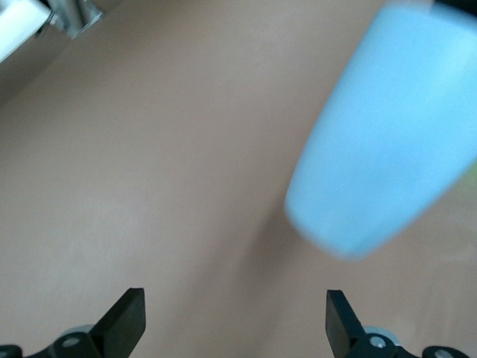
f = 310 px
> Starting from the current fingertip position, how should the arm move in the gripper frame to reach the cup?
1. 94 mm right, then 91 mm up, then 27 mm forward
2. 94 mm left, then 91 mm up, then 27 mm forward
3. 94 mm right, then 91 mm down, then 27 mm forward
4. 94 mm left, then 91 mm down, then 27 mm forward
1
